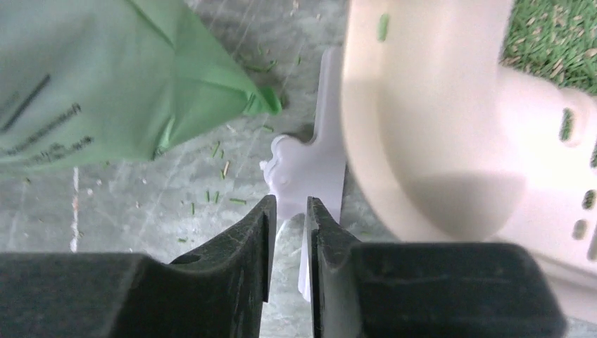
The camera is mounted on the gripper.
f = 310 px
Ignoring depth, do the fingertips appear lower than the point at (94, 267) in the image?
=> No.
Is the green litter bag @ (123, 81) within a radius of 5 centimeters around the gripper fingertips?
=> No.
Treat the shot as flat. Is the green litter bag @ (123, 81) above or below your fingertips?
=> Above.
